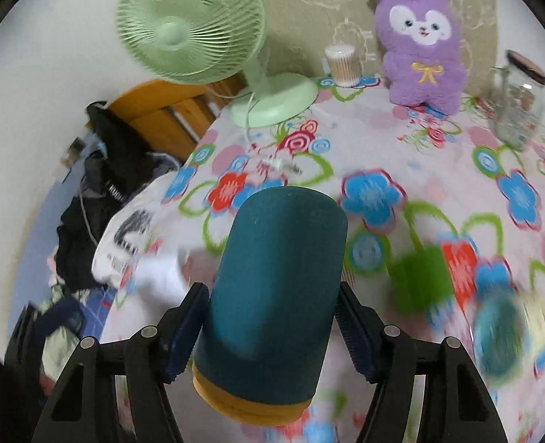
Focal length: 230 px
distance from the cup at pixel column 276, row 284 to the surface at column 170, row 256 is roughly 15.8 cm
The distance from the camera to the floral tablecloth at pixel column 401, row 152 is 24.2 cm.
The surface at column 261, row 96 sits 36.1 cm from the camera.
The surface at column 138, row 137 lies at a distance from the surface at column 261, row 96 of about 66.9 cm.
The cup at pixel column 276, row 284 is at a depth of 8.5 cm.
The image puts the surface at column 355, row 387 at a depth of 14.6 cm.
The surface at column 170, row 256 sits 20.5 cm from the camera.
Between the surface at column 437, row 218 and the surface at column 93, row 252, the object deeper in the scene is the surface at column 93, row 252.
